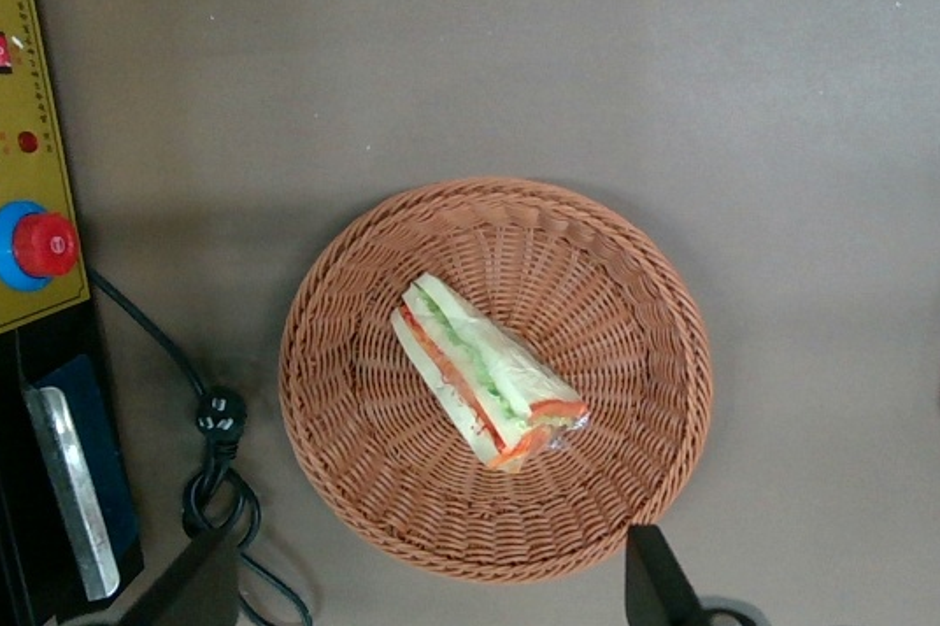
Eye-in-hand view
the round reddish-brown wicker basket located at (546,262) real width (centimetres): 29.1
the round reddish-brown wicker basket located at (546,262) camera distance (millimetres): 481
